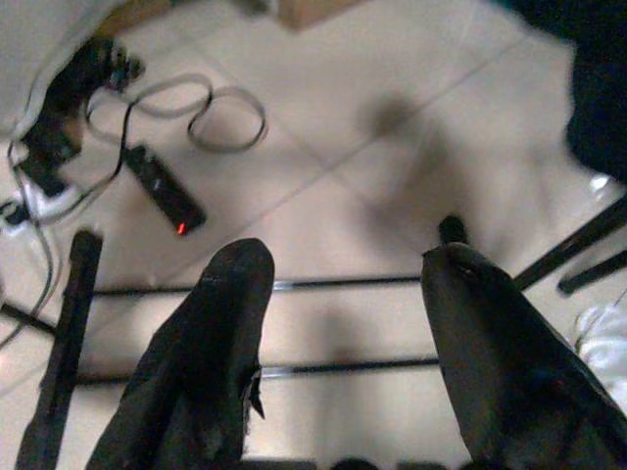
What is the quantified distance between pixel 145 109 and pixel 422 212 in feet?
2.196

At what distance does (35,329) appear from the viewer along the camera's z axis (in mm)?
565

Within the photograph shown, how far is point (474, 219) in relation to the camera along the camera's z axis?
0.808 metres

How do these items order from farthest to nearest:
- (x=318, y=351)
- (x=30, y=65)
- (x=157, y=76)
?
(x=157, y=76), (x=318, y=351), (x=30, y=65)

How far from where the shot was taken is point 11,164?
0.810m

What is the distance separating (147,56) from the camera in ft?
3.257

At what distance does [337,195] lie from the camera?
827mm

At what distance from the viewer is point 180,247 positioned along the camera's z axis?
758mm

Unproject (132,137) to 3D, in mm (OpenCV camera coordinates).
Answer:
(-413, -212, 875)

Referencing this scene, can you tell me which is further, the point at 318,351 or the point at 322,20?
the point at 322,20

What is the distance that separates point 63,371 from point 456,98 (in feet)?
3.132

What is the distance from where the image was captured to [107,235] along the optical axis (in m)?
0.761

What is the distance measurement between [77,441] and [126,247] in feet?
1.078

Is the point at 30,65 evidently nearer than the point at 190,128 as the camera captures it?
Yes

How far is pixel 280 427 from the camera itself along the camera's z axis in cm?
61.0

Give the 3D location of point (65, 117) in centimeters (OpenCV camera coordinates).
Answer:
(-55.8, -25.5, 86.4)

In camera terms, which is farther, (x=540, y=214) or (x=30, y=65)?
(x=540, y=214)

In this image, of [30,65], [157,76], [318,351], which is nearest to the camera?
[30,65]

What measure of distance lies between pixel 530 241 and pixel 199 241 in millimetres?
650

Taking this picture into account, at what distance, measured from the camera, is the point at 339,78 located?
95.9 cm

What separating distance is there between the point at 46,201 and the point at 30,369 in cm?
32.2

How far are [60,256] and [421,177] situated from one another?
0.725m

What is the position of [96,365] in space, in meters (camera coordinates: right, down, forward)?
(-0.365, 0.218, 0.644)
